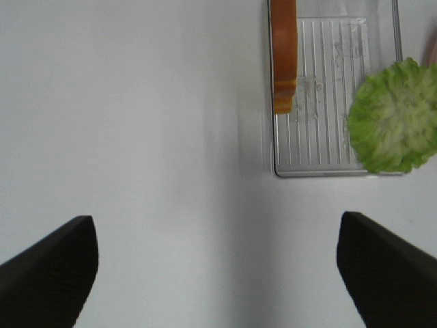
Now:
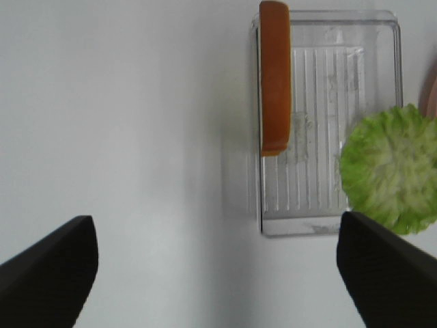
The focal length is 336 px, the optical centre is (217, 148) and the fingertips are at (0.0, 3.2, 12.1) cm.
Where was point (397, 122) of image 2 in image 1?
[398, 76]
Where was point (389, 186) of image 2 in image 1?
[393, 135]
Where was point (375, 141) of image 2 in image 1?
[379, 97]
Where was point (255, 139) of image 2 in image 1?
[268, 99]
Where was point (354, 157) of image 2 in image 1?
[361, 115]
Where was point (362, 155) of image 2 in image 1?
[368, 112]
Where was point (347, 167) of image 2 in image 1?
[355, 124]
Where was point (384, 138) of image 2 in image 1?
[387, 93]
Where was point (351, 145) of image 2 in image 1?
[357, 104]
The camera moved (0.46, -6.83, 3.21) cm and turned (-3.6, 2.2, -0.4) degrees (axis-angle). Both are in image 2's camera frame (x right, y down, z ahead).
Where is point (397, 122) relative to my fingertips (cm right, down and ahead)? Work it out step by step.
Match in image 1: (398, 76)
Lens distortion: small
With the camera's turn undone = (398, 76) rotated by (3.6, -2.2, 0.4) degrees = (385, 56)
Parallax in y = 56 - 122 = -66 px
Pixels from centre = 56 - 148 = -92 px
Depth = (focal length * move down - pixels from centre * move ahead) / parallax = (336 * (-6.83) - (-92) * 3.21) / (-66) = (-2294.88 - (-295.32)) / (-66) = -1999.56 / (-66) = 30.3 cm
Right of the camera ≈ 16.0 cm
Down from the camera ≈ -2.3 cm
From the fingertips = (right, down, depth) - fingertips = (16.0, -2.3, 30.3) - (0.0, 3.2, 12.1) = (16.0, -5.5, 18.2) cm
Would closing now pinch that exact spot? no
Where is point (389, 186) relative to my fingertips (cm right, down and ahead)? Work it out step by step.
Match in image 1: (393, 135)
Lens distortion: small
With the camera's turn undone = (393, 135) rotated by (3.6, -2.2, 0.4) degrees = (378, 115)
Parallax in y = 115 - 186 = -71 px
Pixels from centre = 115 - 148 = -33 px
Depth = (focal length * move down - pixels from centre * move ahead) / parallax = (336 * (-6.83) - (-33) * 3.21) / (-71) = (-2294.88 - (-105.93)) / (-71) = -2188.95 / (-71) = 30.8 cm
Right of the camera = (x - centre x) * depth / focal length = (389 - 217) * 30.8 / 336 = 15.8 cm
Down from the camera = (y - centre y) * depth / focal length = (186 - 148) * 30.8 / 336 = 3.5 cm
From the fingertips = (right, down, depth) - fingertips = (15.8, 3.5, 30.8) - (0.0, 3.2, 12.1) = (15.8, 0.3, 18.7) cm
Would closing now pinch that exact spot? no
